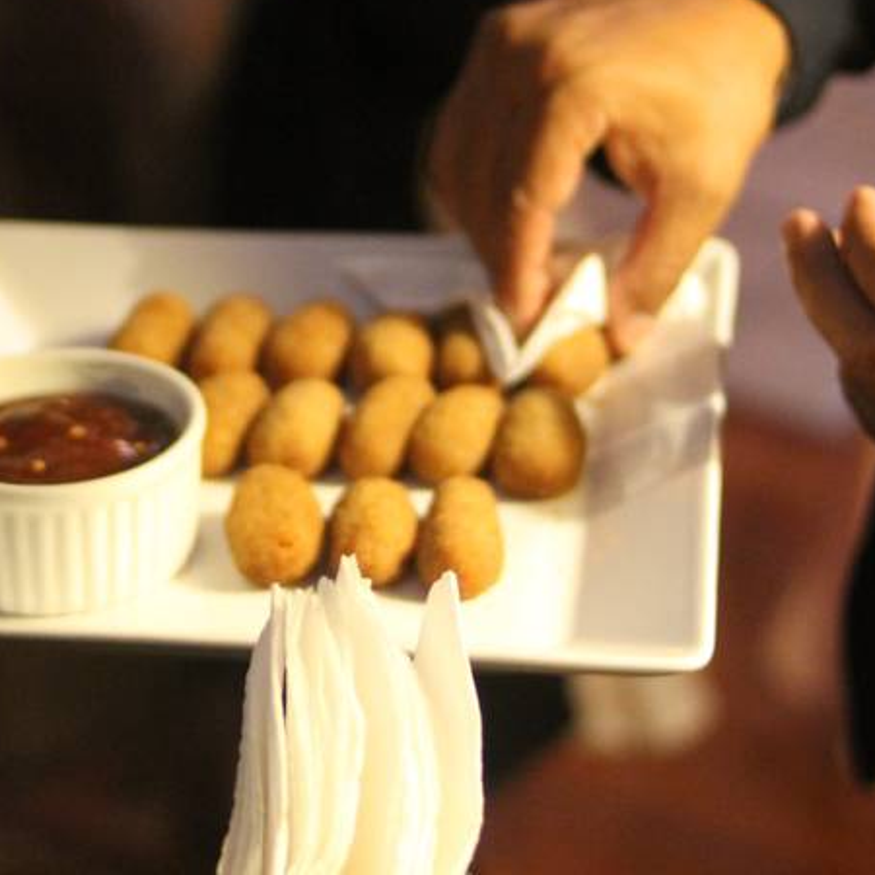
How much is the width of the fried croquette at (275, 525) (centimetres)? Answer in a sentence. The span of the fried croquette at (275, 525) from edge to edge is 3.0cm.
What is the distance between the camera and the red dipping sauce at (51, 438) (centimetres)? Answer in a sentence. From where the picture was taken, the red dipping sauce at (51, 438) is about 89.4cm away.
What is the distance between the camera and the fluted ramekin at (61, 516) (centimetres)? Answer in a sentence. The z-distance from the camera to the fluted ramekin at (61, 516) is 84.0cm.
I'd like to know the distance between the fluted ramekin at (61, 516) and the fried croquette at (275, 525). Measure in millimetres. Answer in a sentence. The vector from the fluted ramekin at (61, 516) to the fried croquette at (275, 525) has a length of 71mm.
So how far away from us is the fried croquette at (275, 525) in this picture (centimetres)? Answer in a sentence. Measured from the camera, the fried croquette at (275, 525) is 87.4cm away.
